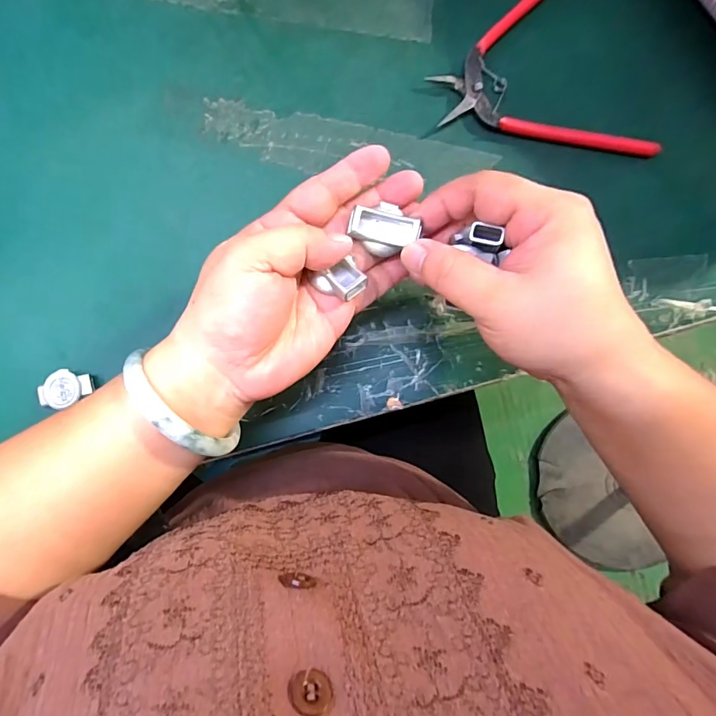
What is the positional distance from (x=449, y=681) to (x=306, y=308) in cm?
16.1

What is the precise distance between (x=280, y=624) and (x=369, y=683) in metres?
0.034

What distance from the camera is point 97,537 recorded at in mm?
198

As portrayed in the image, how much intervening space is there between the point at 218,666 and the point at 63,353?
0.250 meters

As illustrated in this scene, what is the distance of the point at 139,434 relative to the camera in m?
0.190

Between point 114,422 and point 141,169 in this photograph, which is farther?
point 141,169

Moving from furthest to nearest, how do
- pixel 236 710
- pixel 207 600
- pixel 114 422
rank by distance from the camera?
pixel 114 422, pixel 207 600, pixel 236 710

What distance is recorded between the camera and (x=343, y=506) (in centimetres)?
21.3

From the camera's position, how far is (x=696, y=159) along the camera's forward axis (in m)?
0.316

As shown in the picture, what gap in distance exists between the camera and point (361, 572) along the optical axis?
0.175 meters

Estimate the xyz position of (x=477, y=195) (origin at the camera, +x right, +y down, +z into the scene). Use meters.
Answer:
(0.053, -0.073, 0.211)

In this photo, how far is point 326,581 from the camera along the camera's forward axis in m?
0.169

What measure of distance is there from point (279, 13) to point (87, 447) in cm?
31.7

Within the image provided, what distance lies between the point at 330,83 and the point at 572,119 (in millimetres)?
168

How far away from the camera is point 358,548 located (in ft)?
0.607

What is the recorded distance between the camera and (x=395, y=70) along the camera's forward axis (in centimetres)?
31.6

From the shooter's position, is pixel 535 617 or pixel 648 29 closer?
pixel 535 617

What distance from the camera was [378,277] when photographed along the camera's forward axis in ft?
0.797

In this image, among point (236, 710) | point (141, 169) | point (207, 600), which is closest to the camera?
point (236, 710)

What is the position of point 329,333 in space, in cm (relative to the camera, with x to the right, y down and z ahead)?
(-1.6, -1.2, 22.6)

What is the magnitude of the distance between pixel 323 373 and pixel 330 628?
17.1 centimetres

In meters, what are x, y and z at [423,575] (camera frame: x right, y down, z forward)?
(0.024, 0.086, 0.172)

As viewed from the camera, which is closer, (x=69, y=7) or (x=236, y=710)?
(x=236, y=710)
